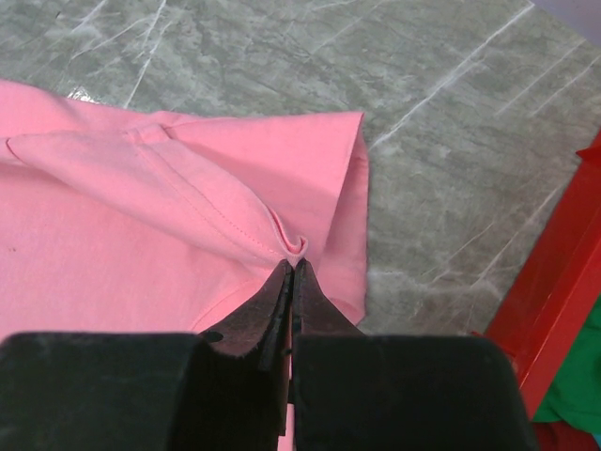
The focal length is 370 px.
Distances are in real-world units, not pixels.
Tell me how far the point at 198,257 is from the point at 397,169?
0.483 ft

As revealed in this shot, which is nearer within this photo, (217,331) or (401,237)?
(217,331)

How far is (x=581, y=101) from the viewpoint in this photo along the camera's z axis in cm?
26.6

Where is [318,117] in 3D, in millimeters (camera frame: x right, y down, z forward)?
(7, -66, 232)

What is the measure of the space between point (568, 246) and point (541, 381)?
85 millimetres

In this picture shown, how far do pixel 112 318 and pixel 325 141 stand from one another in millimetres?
178

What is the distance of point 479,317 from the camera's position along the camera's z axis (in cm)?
25.4

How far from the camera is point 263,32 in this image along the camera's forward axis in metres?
0.254

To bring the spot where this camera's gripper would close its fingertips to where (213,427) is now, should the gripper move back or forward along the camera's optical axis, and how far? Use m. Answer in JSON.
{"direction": "back", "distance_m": 0.108}

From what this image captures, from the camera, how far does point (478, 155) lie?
26.0cm

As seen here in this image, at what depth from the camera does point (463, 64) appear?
0.860 feet

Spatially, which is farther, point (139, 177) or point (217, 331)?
point (139, 177)

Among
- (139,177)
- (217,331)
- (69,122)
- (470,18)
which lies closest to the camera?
(217,331)

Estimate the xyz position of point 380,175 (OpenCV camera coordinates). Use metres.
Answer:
(0.050, -0.033, 0.254)

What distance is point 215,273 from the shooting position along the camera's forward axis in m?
0.243

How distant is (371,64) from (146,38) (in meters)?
0.156

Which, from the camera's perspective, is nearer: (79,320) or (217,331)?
(217,331)

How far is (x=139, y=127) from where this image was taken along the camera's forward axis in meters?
0.235

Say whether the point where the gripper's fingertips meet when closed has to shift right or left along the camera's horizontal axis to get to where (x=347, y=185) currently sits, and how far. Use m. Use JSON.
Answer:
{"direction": "right", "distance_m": 0.032}

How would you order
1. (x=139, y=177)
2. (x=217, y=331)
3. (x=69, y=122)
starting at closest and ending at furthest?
(x=217, y=331)
(x=139, y=177)
(x=69, y=122)

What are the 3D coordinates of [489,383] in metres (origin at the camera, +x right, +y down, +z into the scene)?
(0.015, 0.014, 0.031)

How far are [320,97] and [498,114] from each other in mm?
128

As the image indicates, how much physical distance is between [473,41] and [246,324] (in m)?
0.271

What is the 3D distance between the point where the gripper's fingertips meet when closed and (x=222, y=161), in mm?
113

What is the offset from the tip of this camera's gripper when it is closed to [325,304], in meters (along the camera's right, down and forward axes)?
(0.010, 0.003, -0.052)

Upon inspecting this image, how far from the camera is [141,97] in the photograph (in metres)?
0.247

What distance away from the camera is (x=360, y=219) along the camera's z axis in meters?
0.247
